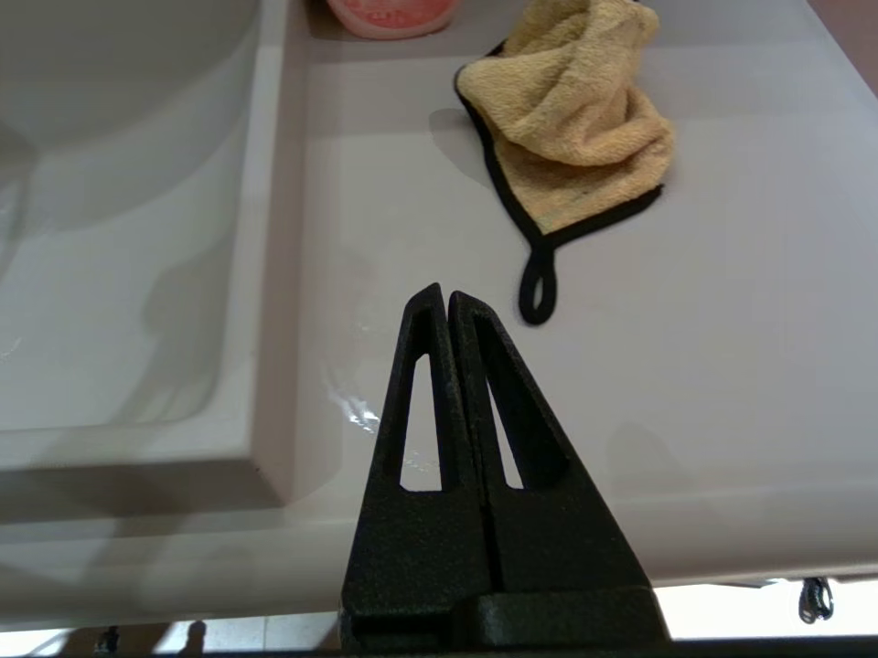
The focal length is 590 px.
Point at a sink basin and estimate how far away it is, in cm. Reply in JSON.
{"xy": [96, 275], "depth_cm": 35.4}
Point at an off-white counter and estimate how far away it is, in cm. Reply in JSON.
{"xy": [734, 319], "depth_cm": 29.7}
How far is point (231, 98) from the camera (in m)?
0.365
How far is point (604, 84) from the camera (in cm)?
29.6
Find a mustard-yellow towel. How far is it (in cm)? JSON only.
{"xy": [572, 120], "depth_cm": 30.1}
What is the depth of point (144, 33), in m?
0.375
